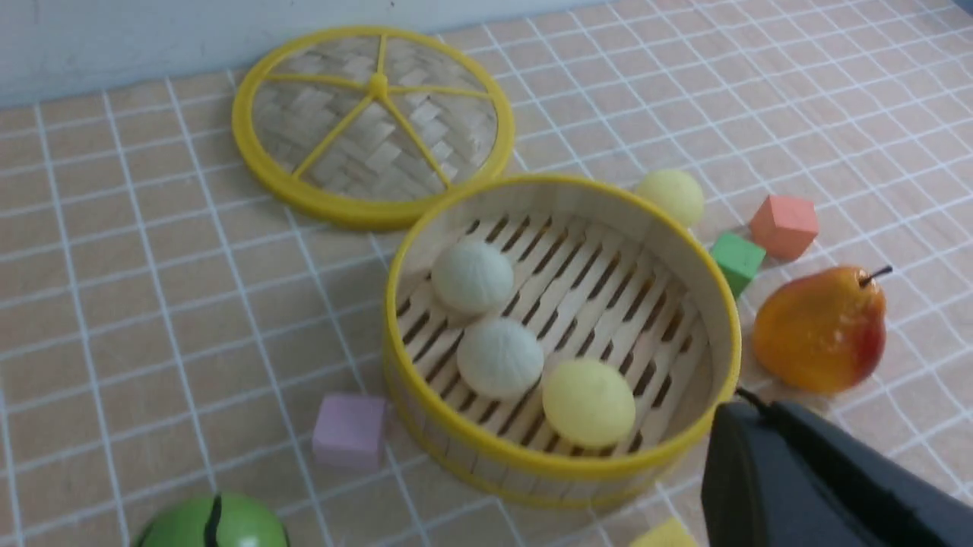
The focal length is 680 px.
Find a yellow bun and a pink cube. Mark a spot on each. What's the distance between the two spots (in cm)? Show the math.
Yellow bun: at (586, 397), depth ≈ 38.1 cm
Pink cube: at (350, 428), depth ≈ 37.9 cm
Gap across the image ≈ 13.2 cm
Depth gap = 38.1 − 37.9 = 0.2 cm
Straight-line distance = √(gap across the image² + depth gap²) = √(13.2² + 0.2²) = 13.2 cm
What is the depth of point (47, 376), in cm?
40.6
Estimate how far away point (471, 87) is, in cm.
57.5
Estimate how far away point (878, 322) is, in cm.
41.8
